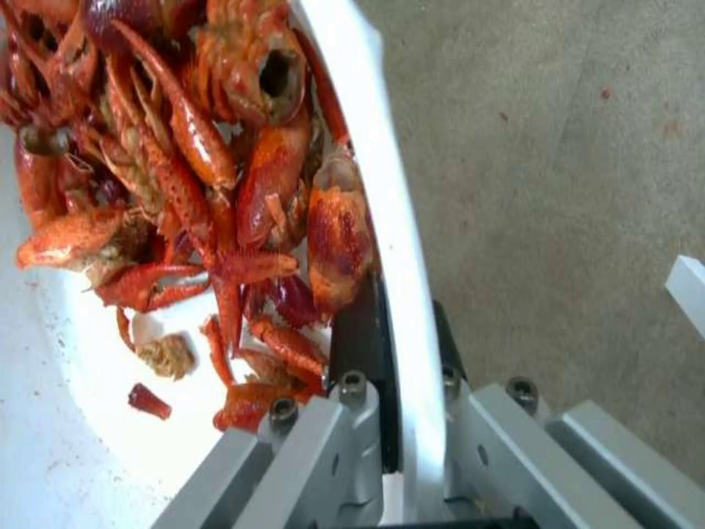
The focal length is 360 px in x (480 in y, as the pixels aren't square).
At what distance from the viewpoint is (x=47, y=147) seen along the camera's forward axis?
16.1 cm

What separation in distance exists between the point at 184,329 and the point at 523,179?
2.115 feet

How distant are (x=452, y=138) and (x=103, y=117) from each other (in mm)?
650

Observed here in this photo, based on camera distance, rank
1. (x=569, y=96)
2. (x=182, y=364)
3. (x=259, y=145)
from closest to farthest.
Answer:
(x=259, y=145)
(x=182, y=364)
(x=569, y=96)

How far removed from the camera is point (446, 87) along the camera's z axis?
69.0 cm

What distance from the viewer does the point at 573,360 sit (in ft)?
2.340

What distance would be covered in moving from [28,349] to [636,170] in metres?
0.799

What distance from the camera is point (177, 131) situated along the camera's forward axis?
137mm

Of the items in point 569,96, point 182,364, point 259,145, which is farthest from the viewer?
point 569,96

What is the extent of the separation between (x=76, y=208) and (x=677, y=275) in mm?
805

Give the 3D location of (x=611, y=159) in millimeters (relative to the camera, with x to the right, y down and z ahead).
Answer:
(445, -142, 615)

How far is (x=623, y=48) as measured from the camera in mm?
589

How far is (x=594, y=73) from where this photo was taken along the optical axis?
603 mm

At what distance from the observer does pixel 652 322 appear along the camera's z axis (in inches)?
26.13

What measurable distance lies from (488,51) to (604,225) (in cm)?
31.2

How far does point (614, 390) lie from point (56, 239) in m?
0.867

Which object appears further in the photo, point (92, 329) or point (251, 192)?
point (92, 329)

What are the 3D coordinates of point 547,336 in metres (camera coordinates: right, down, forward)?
(0.388, 0.101, 0.716)

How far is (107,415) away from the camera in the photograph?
0.667ft

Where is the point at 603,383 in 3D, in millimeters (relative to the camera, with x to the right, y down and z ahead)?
(493, 167, 707)

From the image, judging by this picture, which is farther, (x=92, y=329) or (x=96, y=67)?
(x=92, y=329)

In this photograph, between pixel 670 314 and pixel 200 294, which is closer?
pixel 200 294

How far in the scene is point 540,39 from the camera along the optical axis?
621 mm
